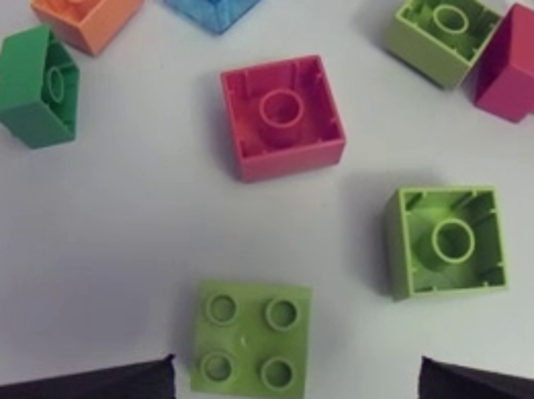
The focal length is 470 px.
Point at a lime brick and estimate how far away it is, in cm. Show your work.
Position in the image: (254, 338)
Opposite edges: (194, 337), (308, 343)
Size in the image = sqrt((308 - 194)^2 + (343 - 337)^2) = 114 px
True size: about 3.1 cm
Distance = focal length * true size / size in the image = 470 * 3.1 / 114 = 12.8 cm
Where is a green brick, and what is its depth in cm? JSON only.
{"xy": [35, 84], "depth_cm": 12.2}
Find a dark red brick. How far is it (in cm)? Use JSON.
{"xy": [516, 62], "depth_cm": 13.2}
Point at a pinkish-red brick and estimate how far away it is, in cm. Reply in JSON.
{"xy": [283, 115], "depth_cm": 14.2}
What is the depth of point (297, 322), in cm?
12.4
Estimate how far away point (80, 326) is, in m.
0.139
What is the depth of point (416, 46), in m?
0.148
